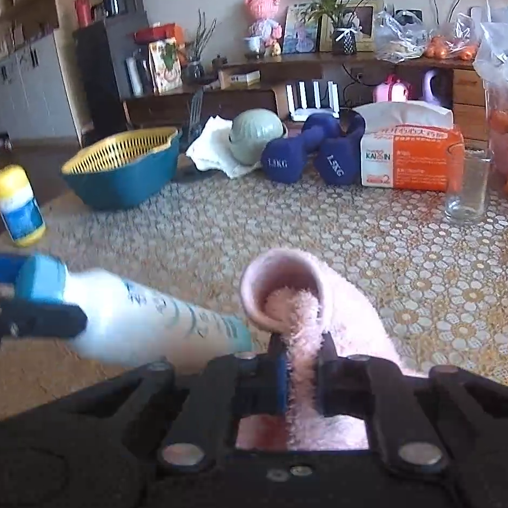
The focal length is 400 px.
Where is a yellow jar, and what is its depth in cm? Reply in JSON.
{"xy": [15, 201], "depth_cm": 46.3}
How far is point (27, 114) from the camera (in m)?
3.032
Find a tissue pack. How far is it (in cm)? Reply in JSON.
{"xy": [406, 157], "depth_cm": 47.9}
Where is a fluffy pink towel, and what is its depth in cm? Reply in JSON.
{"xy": [291, 294], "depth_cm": 14.8}
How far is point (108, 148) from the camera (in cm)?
62.4
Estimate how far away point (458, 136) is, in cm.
47.5
